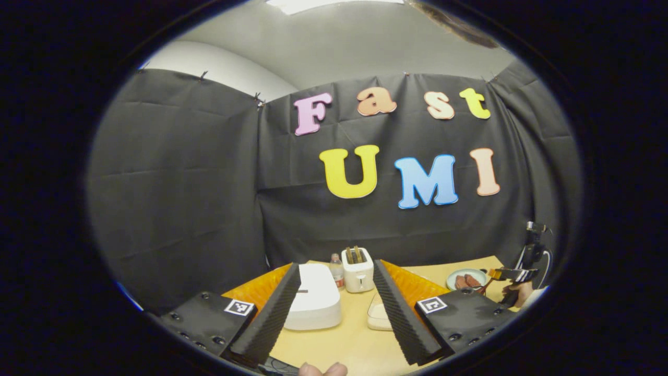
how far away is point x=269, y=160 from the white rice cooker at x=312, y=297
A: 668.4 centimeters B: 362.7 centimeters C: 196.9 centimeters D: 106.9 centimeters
D

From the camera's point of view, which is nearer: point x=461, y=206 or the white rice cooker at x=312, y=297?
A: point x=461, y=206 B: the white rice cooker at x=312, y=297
B

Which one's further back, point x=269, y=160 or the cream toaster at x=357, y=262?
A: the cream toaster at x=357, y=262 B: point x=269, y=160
B

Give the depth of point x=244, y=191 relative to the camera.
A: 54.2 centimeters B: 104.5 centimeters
B

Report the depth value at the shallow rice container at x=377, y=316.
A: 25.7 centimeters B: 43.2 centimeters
B

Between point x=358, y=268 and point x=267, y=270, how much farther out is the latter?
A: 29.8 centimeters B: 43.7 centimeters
B

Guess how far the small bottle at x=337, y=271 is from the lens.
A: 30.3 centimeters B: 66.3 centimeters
B

